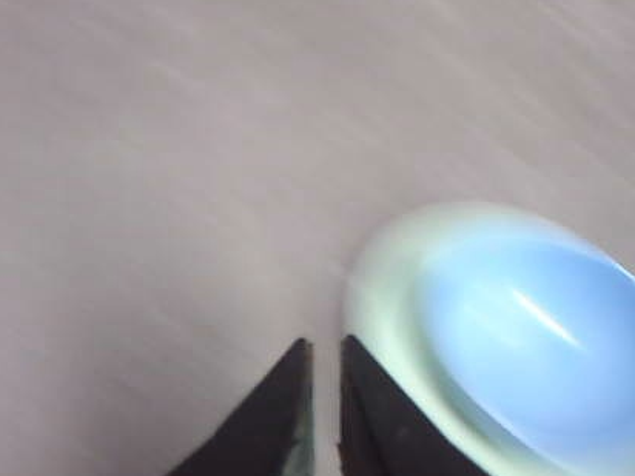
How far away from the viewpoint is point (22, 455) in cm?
36.4

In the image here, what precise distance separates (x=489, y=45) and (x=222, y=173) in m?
0.295

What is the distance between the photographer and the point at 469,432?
1.314 ft

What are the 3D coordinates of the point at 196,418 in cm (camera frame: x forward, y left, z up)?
(38.6, 6.5, -9.7)

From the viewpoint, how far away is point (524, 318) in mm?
435

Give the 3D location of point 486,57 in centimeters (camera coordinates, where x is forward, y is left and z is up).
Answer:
(62.3, -15.3, 16.4)

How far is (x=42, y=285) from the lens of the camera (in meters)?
0.426

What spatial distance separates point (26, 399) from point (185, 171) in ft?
0.608

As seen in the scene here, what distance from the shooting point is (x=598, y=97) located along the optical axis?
1.981 ft

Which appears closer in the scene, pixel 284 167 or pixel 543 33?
pixel 284 167

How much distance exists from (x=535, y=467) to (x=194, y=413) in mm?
188

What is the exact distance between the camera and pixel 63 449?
368 millimetres

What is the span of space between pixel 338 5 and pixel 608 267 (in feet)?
1.189

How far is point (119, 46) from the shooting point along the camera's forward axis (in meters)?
0.576

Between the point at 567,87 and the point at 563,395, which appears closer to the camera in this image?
the point at 563,395

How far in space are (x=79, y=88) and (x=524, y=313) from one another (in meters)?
0.366

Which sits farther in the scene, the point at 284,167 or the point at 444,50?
the point at 444,50

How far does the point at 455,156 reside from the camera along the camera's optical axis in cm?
53.8

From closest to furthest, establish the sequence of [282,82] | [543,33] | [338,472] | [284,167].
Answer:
1. [338,472]
2. [284,167]
3. [282,82]
4. [543,33]

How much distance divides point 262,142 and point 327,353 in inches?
7.12

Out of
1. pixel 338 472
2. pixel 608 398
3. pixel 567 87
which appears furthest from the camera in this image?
pixel 567 87

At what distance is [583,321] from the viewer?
431mm

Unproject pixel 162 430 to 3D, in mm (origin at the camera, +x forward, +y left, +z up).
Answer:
(380, 82, -101)
